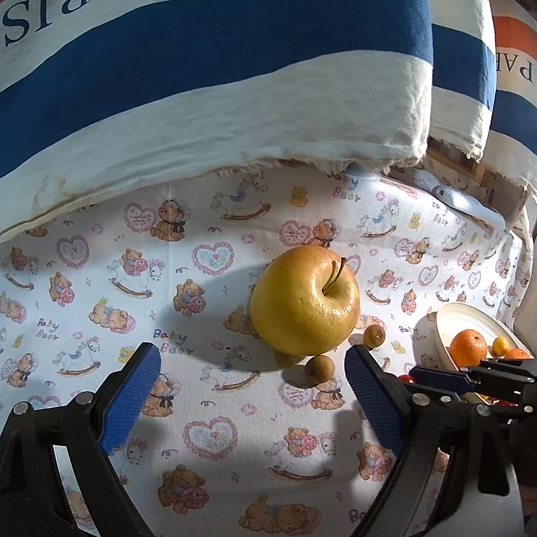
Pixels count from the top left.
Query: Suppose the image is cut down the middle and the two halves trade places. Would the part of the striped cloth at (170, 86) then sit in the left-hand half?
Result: no
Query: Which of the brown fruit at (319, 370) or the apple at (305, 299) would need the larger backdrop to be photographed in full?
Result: the apple
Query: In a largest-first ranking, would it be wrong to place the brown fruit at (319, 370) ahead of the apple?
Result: yes
